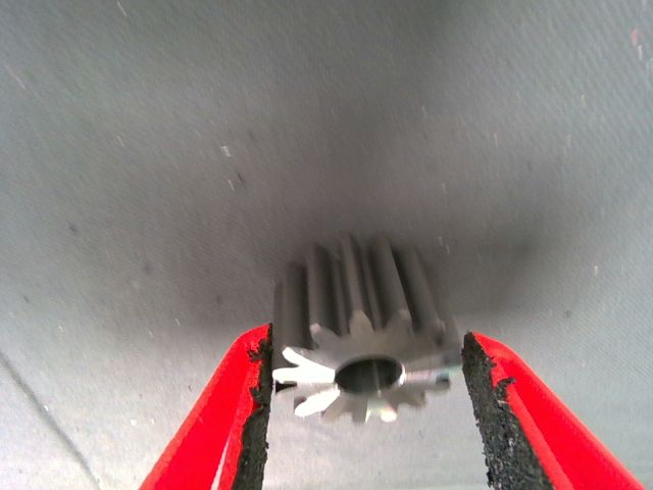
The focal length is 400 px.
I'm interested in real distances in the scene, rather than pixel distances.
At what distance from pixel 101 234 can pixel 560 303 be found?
0.12m

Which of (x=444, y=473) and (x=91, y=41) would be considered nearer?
(x=91, y=41)

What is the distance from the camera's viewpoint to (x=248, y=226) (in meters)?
0.09

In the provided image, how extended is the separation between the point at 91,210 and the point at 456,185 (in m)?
0.08

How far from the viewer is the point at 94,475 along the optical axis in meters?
0.16

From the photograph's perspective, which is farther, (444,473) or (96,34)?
(444,473)

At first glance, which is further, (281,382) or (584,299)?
(584,299)

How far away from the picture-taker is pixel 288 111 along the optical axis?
0.240ft

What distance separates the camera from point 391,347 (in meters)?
0.08

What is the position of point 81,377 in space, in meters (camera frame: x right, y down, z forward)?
(-0.076, 0.038, 0.118)

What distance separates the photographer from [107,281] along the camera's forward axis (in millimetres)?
95

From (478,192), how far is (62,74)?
8.2 centimetres

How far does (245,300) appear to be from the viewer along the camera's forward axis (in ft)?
0.34

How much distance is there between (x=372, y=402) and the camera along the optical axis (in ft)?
0.29

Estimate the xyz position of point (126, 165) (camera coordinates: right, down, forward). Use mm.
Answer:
(-40, -16, 77)

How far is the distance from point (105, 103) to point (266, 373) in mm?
60

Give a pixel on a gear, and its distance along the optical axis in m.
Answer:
(359, 342), 0.079 m

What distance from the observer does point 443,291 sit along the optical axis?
0.353 ft
